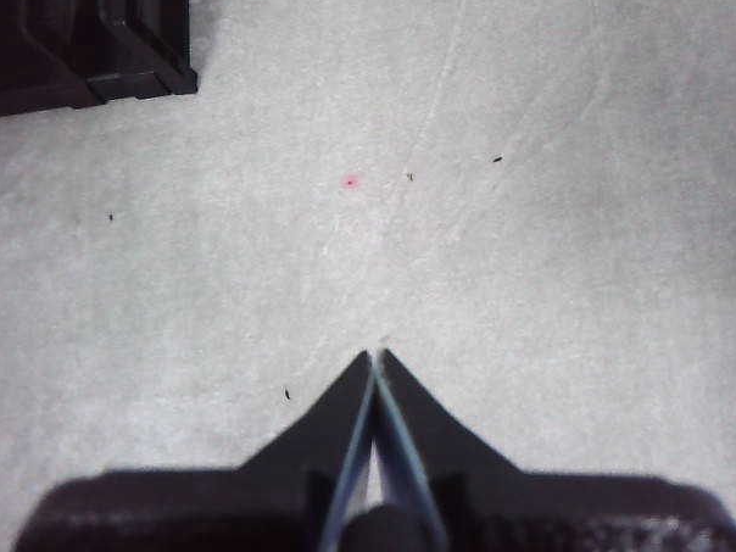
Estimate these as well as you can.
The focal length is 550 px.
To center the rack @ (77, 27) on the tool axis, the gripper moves 20.2 centimetres to the left and 8.3 centimetres up.
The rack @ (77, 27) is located 36.2 centimetres from the end effector's fingertips.
